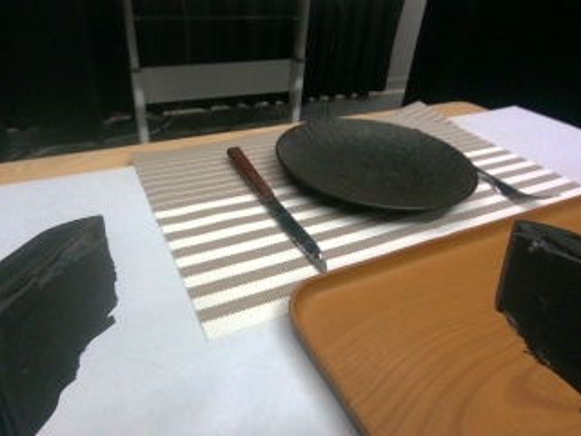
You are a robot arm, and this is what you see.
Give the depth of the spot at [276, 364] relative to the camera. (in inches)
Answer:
9.0 in
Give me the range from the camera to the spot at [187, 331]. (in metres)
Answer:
0.242 m
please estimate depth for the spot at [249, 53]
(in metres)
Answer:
2.012 m
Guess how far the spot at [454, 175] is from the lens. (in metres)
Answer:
0.418 m
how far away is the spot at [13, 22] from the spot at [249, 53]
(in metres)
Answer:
1.031 m
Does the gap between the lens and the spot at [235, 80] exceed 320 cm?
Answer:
no
